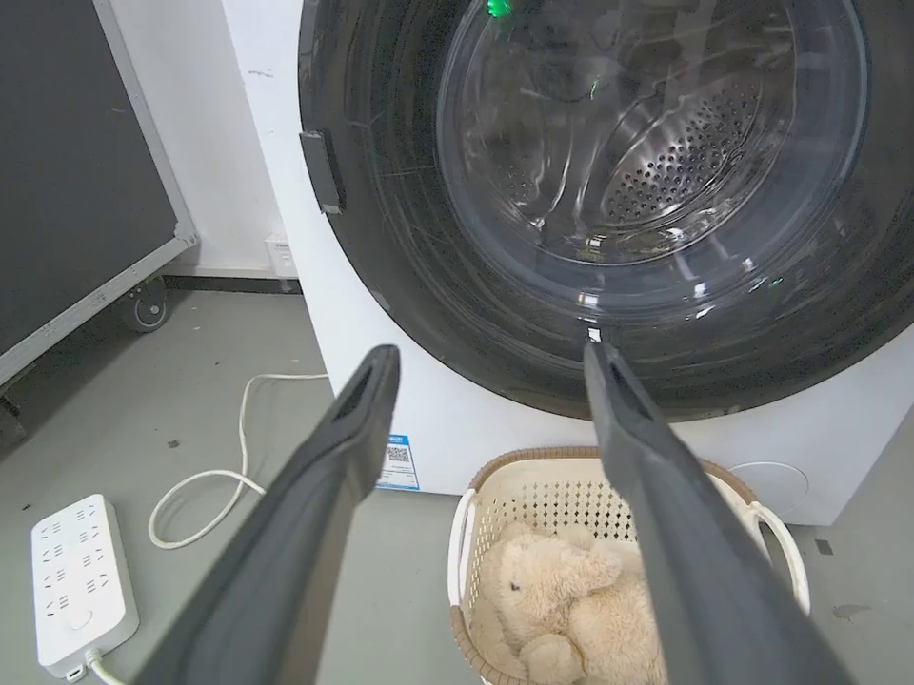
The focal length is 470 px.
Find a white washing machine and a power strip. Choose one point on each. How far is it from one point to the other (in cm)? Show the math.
White washing machine: pixel (704, 182), depth ≈ 39.3 cm
Power strip: pixel (86, 619), depth ≈ 50.9 cm
Offset in the image plane ≈ 79.7 cm
Depth offset = 50.9 - 39.3 = 11.6 cm
Total distance = √(offset in the image plane² + depth offset²) = √(79.7² + 11.6²) = 80.5 cm
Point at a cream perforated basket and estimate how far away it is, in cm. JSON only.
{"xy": [543, 488], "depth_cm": 54.2}
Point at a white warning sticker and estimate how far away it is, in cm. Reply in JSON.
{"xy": [399, 477], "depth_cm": 61.5}
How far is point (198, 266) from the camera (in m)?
1.17
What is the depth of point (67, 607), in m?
0.52
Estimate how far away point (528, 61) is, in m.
0.35
